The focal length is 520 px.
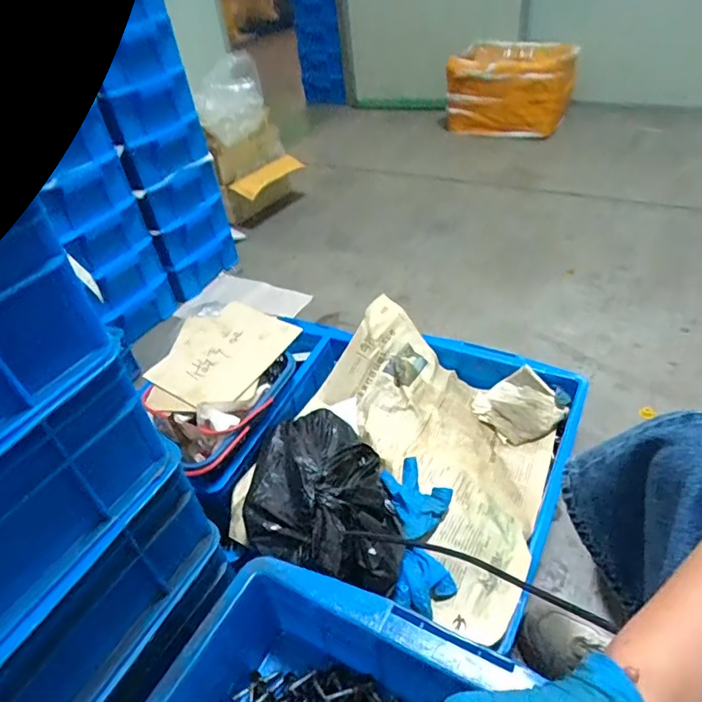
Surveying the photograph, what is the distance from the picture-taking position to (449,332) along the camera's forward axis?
4.094ft

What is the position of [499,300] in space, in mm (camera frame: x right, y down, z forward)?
(352, -120, 1236)

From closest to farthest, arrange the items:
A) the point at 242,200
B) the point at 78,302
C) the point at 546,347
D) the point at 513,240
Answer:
the point at 78,302
the point at 546,347
the point at 513,240
the point at 242,200

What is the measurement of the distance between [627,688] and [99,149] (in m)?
1.17

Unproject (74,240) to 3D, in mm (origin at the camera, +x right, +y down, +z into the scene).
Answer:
(-573, -228, 1083)

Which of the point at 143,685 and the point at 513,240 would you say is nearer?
the point at 143,685

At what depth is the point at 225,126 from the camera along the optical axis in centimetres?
150.8

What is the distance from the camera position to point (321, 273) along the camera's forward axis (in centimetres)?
141.8

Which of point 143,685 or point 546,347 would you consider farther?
point 546,347

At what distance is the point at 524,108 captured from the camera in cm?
168.1

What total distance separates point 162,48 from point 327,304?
0.66 m

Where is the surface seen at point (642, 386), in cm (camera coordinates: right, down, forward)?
(55.9, 6.8, 100.2)

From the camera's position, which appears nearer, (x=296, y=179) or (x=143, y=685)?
(x=143, y=685)

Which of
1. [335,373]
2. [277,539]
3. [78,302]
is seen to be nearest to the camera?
[78,302]

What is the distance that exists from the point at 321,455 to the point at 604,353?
716 millimetres

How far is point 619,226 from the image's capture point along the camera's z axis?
1456mm

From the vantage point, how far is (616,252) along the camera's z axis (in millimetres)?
1405

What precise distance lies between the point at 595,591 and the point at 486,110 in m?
1.55

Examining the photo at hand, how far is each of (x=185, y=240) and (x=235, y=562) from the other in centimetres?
88.4

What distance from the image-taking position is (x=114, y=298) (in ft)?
3.96

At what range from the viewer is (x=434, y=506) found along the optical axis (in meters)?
0.65

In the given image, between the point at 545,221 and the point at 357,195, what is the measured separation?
551 millimetres

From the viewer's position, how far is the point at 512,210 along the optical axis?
149.4 cm
